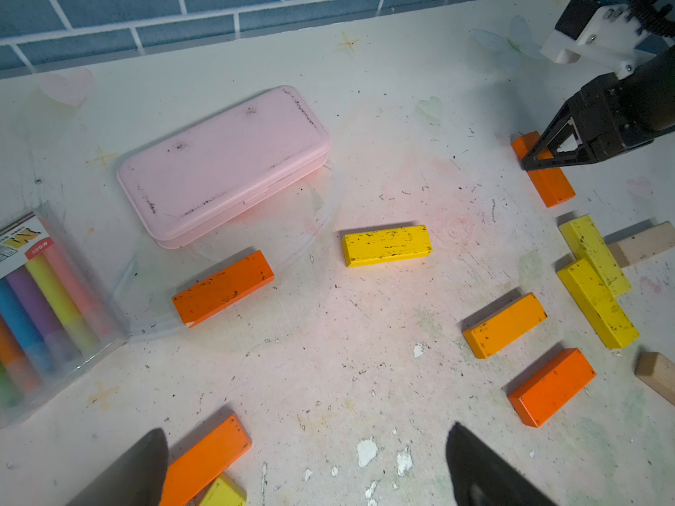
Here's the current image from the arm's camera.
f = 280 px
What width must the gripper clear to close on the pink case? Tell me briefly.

It measures about 9.2 cm.

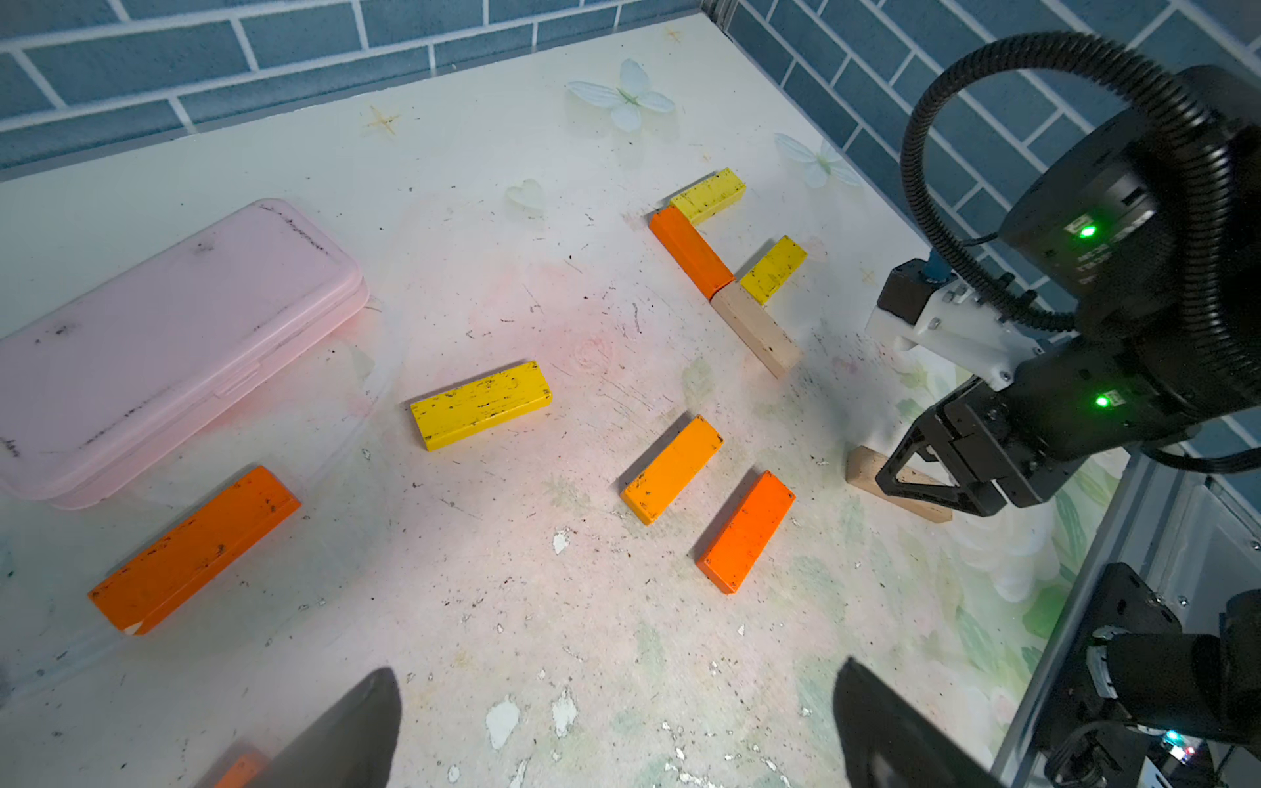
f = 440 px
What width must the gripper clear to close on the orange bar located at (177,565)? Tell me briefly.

It measures about 3.2 cm.

